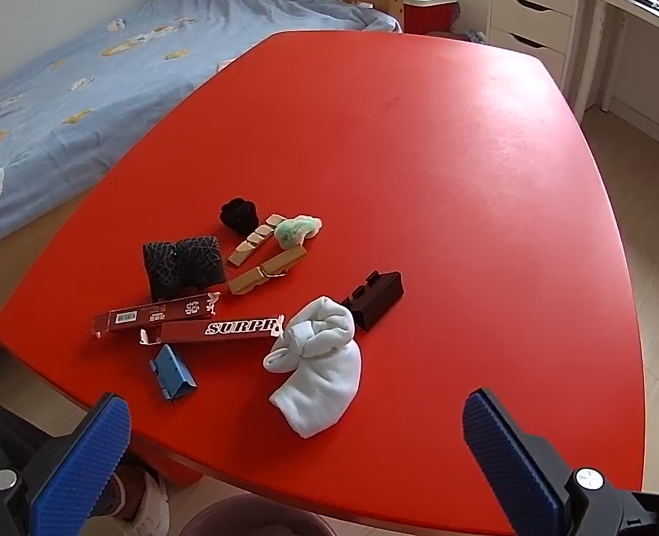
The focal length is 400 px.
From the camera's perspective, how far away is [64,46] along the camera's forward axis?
116.0cm

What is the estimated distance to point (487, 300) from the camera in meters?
0.26

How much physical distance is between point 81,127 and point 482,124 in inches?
25.67

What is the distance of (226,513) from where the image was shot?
1.380 feet

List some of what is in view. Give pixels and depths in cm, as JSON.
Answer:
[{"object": "bed", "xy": [85, 77], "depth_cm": 90.0}]

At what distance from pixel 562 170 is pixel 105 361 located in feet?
1.46

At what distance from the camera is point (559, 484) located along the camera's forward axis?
0.218 ft

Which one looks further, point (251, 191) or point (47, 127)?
point (47, 127)

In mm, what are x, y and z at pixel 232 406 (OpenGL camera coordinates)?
(-56, -81, -219)

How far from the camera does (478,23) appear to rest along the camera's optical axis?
1.76m

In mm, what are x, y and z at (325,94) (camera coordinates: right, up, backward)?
(-2, 220, -476)

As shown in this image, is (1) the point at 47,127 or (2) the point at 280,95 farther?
(1) the point at 47,127

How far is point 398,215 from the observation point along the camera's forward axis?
31.9cm

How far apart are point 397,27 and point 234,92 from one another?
1.889 ft

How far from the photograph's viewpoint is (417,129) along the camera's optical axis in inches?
16.04

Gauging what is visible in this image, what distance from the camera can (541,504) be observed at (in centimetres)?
6.6

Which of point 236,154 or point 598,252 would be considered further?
point 236,154

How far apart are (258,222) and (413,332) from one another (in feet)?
0.50
